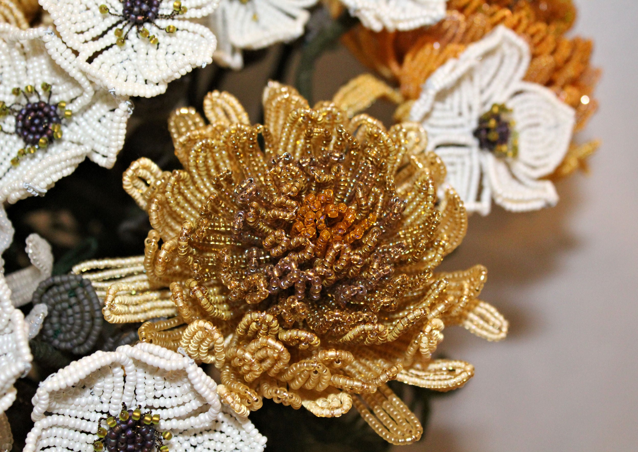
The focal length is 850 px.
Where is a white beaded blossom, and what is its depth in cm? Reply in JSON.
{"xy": [475, 100], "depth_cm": 25.5}
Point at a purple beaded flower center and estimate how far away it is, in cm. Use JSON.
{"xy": [36, 122], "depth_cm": 22.0}
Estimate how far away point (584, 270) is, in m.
0.321
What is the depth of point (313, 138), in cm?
22.4
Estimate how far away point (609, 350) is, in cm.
31.1
